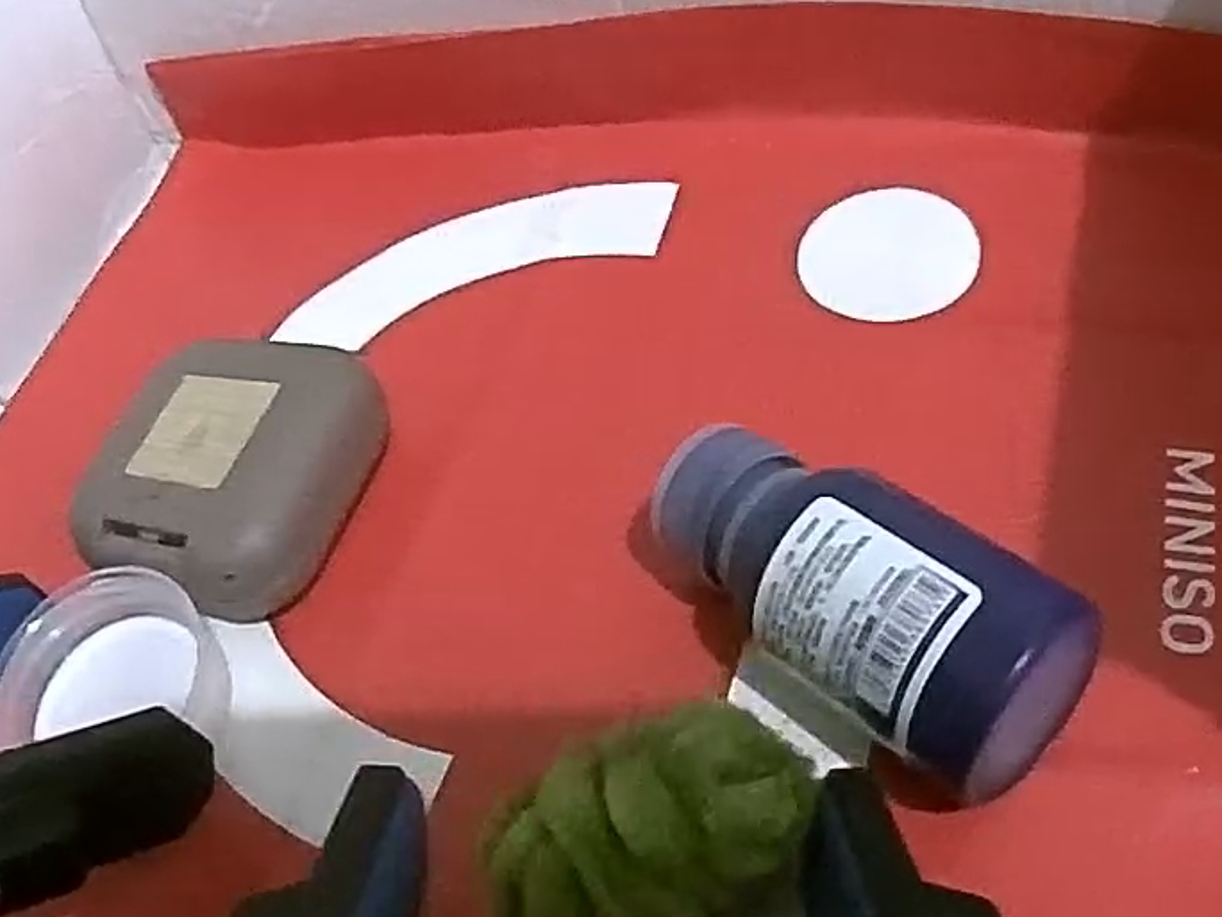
### If the picture were mirrored horizontally, on which side of the green wool ball @ column 652, row 851 would the purple bottle @ column 876, row 610 show up, right or left?
left

### Would shifting the purple bottle @ column 876, row 610 a little to the left in the picture bring it closer to the green wool ball @ column 652, row 851 there?
yes

